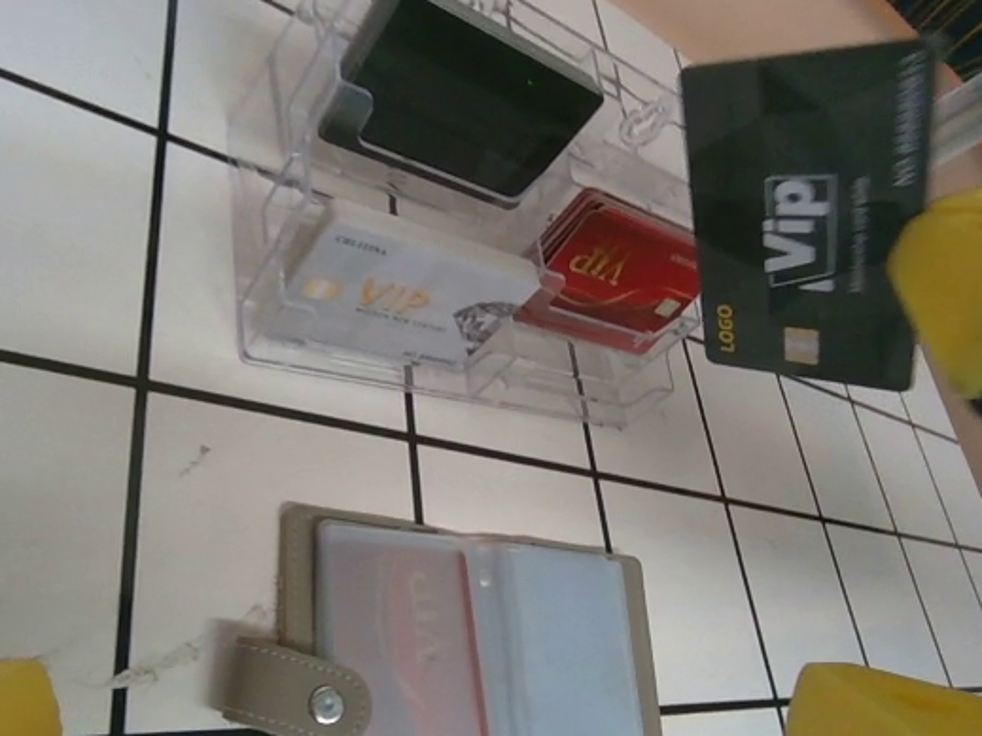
Is the red card seen at x=407, y=695 or the holder seen at x=568, y=685 located farther from the gripper's fingertips? Return JSON.
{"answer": "holder"}

Which lies at a smaller distance from the gripper's fingertips, the black card seen at x=805, y=210 or the silver card seen at x=388, y=297? Return JSON.
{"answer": "black card"}

